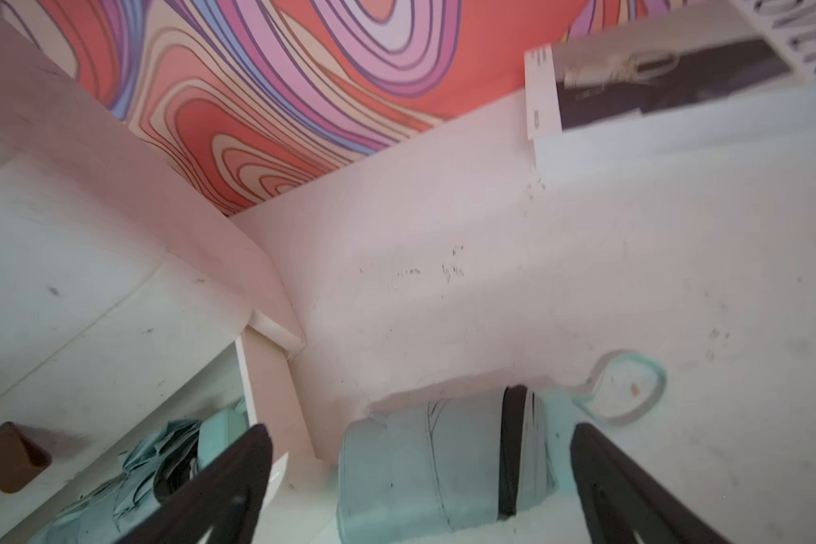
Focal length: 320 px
Q: The book at <770, 60>, left or right of the fingertips, and how much?
A: right by 11.2 inches
Q: Along the gripper's pointing direction, how far is the fingertip plane from the book at <770, 60>?
A: approx. 9.6 inches
Q: In the picture from the camera on the wrist, what's the up/down difference between the book at <770, 60> and the gripper's direction line?
A: up by 4.2 inches
